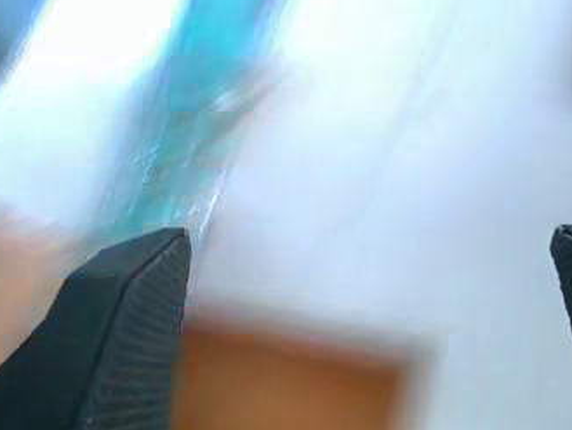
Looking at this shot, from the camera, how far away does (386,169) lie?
35.7 centimetres

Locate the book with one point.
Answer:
(214, 56)

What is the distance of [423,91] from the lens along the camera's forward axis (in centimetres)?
36.6

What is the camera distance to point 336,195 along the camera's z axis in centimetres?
36.5

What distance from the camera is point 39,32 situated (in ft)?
2.116

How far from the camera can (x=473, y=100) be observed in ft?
1.145

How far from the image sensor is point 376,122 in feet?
1.224

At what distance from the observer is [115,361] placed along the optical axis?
0.070m
